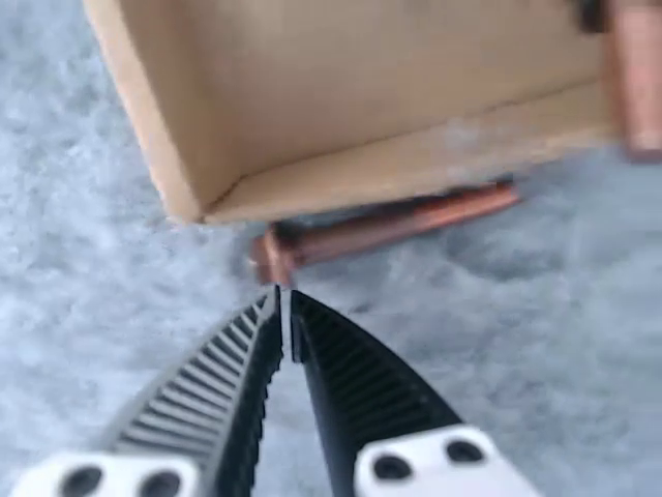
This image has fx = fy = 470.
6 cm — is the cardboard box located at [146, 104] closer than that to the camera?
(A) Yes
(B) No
(B)
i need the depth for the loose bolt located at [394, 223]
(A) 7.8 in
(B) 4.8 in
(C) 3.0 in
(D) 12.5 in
(B)
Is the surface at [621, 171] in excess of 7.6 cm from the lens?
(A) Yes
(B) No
(A)
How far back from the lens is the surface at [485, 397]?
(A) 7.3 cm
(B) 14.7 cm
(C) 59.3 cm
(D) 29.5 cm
(B)
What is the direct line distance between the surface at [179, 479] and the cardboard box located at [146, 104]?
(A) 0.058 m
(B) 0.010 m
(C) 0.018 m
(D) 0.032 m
(A)
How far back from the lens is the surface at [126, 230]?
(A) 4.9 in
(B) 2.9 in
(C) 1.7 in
(A)
